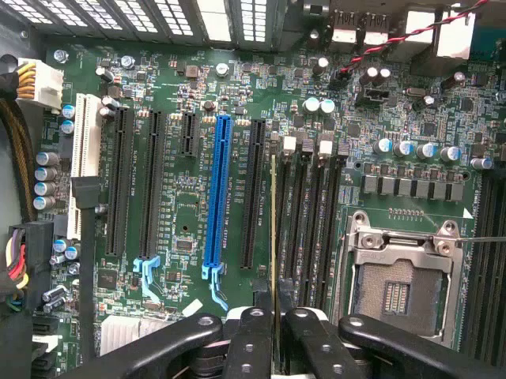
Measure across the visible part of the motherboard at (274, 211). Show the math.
True span ≈ 26.8 cm
Edge pixels: (41, 204), (475, 218)
Apparent span = √((475 - 41)² + (218 - 204)²) = 434 px
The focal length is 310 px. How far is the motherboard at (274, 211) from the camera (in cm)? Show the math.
Depth = focal length × true span / apparent span = 310 × 26.8 / 434 = 19.1 cm
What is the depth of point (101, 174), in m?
0.20
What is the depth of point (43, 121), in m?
0.19
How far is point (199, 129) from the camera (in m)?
0.19
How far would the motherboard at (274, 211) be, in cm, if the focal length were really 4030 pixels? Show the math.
Depth = focal length × true span / apparent span = 4030 × 26.8 / 434 = 248.9 cm
